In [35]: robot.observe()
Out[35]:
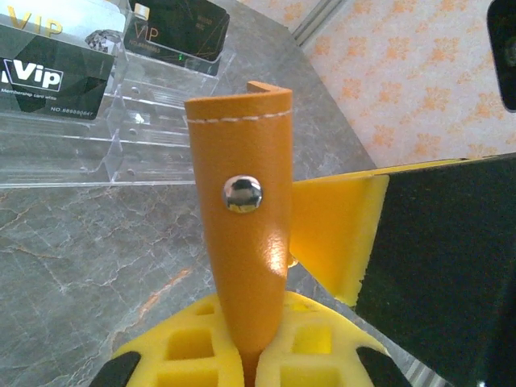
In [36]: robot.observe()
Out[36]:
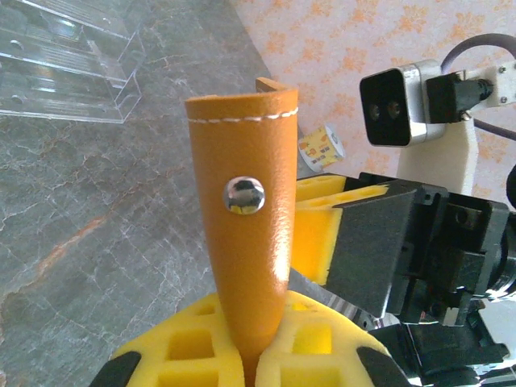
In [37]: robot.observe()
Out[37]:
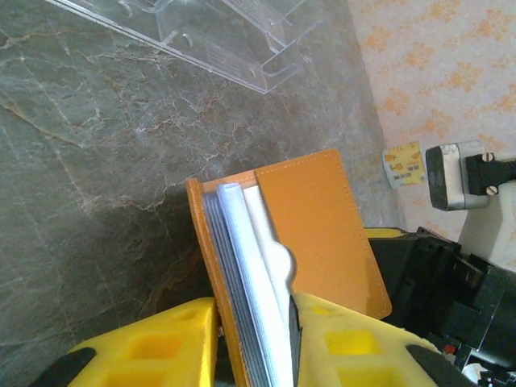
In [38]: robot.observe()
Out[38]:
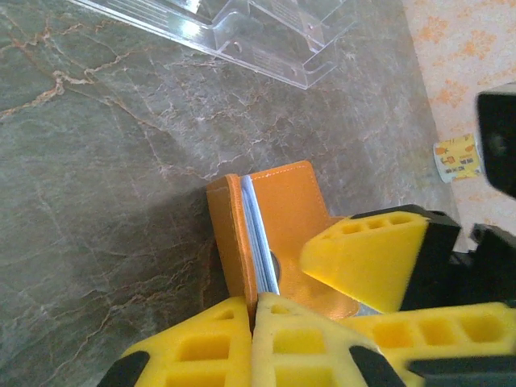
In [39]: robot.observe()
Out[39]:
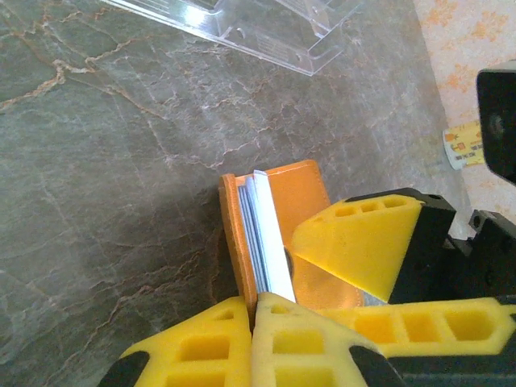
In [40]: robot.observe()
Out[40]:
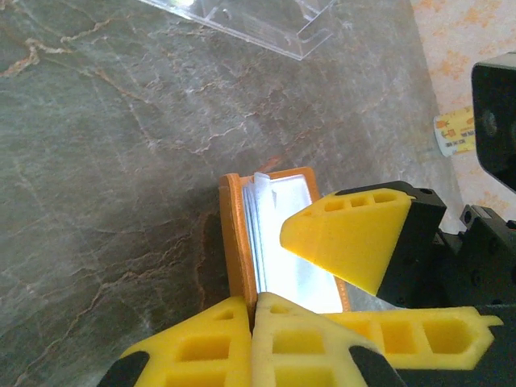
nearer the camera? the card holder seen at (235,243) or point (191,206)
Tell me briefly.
It's the card holder seen at (235,243).
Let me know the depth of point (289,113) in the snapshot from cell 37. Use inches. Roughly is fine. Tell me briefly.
Close to 10 inches.
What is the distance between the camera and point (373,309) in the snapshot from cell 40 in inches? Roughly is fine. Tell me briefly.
I'd estimate 10 inches.
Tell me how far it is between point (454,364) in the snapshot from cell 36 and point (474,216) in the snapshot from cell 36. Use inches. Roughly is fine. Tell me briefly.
Roughly 10 inches.
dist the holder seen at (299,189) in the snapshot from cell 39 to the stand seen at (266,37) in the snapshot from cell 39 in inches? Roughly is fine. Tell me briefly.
About 4 inches apart.
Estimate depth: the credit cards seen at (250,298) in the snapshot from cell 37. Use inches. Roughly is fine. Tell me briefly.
Maybe 4 inches.
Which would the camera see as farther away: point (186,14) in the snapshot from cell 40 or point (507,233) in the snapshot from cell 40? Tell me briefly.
Probably point (186,14) in the snapshot from cell 40.
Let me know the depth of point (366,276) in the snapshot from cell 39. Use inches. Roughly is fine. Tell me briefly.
Maybe 6 inches.
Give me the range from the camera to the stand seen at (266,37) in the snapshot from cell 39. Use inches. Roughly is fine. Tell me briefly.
I'd say 9 inches.
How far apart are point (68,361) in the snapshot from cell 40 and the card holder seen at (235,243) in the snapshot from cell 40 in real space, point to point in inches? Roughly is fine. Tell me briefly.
Estimated: 3 inches.
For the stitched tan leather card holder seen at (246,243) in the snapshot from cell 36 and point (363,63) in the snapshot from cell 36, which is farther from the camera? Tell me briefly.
It would be point (363,63) in the snapshot from cell 36.
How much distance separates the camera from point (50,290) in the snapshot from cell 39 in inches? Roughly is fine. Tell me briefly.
Maybe 4 inches.
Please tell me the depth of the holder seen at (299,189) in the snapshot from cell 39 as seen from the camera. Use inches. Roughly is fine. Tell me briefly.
It's 8 inches away.
